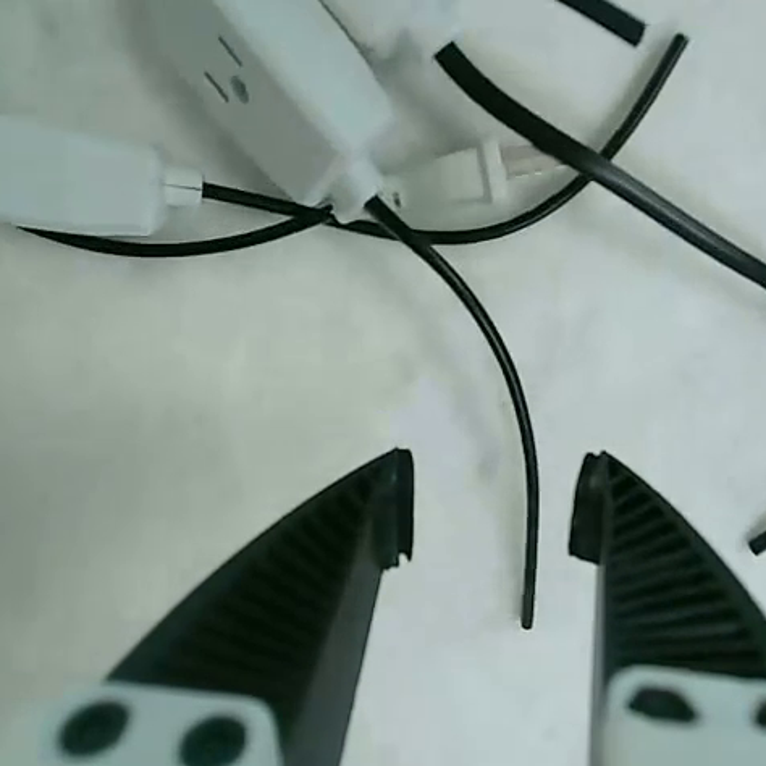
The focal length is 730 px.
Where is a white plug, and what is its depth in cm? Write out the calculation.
Position in the image: (273, 65)
Endpoints: (226, 129), (347, 36)
Apparent span = sqrt((347 - 226)^2 + (129 - 36)^2) = 153 px
Real span: about 3.2 cm
Distance = focal length * real span / apparent span = 730 * 3.2 / 153 = 15.3 cm
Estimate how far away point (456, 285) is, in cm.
17.3
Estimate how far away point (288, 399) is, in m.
0.189
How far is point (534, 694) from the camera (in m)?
0.214
